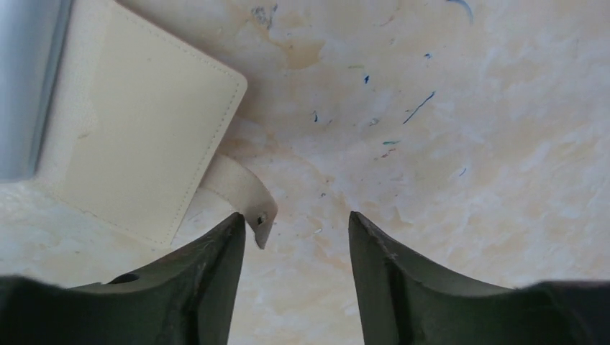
(1) For alignment with the tan-beige card holder at (147, 96), what lateral step should the arm take? Answer in a sentence.
Solution: Laterally, the tan-beige card holder at (147, 96) lies away from the gripper tips by 6.3 centimetres left.
(2) Report the distance the tan-beige card holder at (147, 96) lies ahead of the fingertips along the gripper's heading. Answer in a sentence.
Solution: Depth-wise, along the approach, the tan-beige card holder at (147, 96) lies in front of the fingers by 3.0 centimetres.
